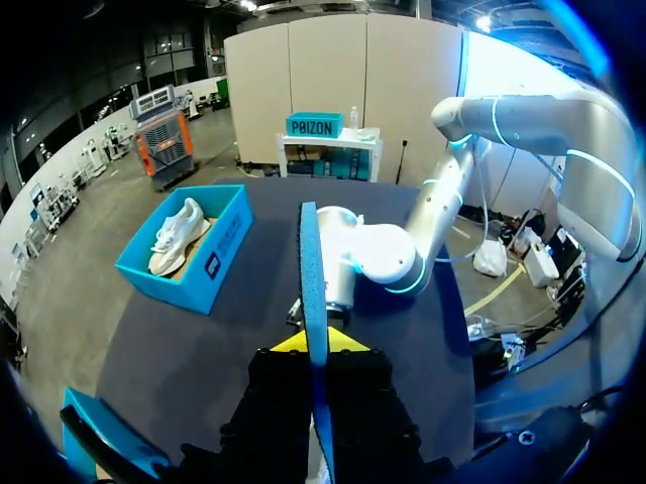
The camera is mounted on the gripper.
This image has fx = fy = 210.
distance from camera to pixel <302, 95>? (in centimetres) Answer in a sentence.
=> The depth of pixel <302, 95> is 172.1 centimetres.
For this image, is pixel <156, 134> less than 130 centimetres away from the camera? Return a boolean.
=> False
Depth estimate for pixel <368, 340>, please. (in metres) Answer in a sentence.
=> The camera is separated from pixel <368, 340> by 0.421 metres.
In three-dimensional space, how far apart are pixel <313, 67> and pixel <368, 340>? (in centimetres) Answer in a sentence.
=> The straight-line distance between pixel <313, 67> and pixel <368, 340> is 217.2 centimetres.
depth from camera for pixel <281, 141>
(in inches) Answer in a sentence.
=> Pixel <281, 141> is at a depth of 60.4 inches.
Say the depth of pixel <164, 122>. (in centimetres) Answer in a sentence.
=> The estimated depth of pixel <164, 122> from the camera is 189.2 centimetres.
